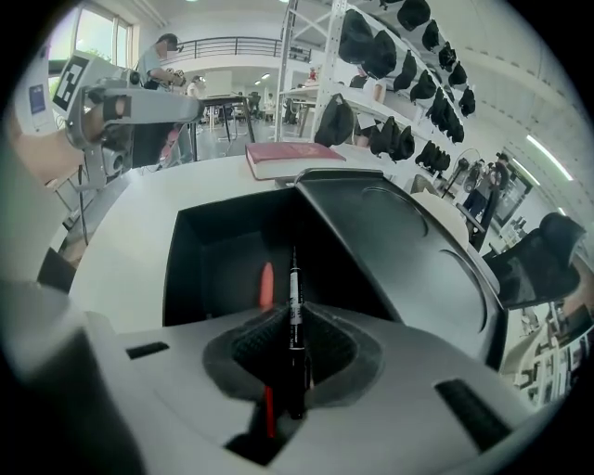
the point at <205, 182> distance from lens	259 millimeters
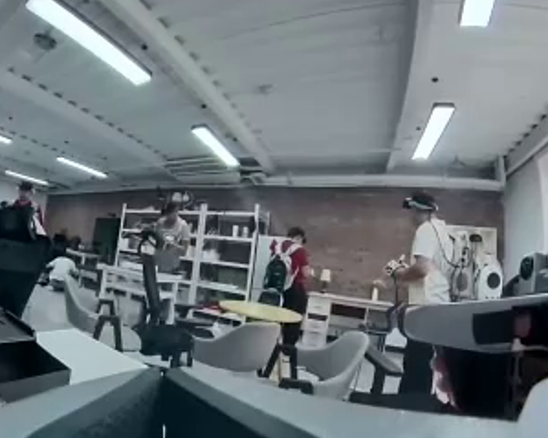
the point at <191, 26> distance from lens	2014 millimeters
